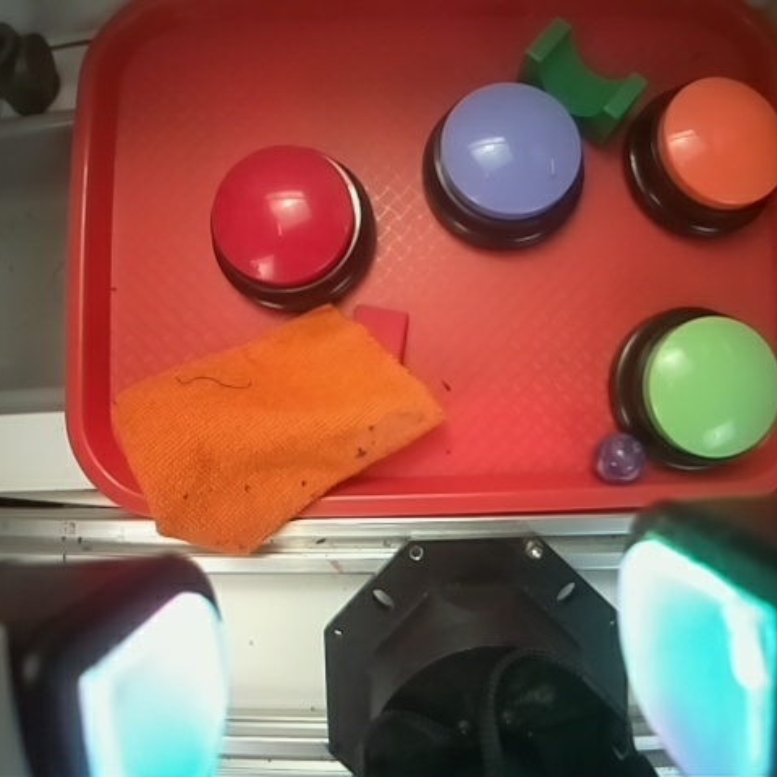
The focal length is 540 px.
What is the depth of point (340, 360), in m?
0.271
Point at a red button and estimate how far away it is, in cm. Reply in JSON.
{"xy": [288, 224], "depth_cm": 25.9}
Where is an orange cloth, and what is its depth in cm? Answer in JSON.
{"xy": [269, 424], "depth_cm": 25.9}
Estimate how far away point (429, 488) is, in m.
0.277
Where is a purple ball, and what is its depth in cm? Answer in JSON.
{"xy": [617, 462], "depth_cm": 27.3}
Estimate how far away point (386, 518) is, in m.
0.277
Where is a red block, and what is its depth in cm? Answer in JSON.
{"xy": [386, 329], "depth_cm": 28.4}
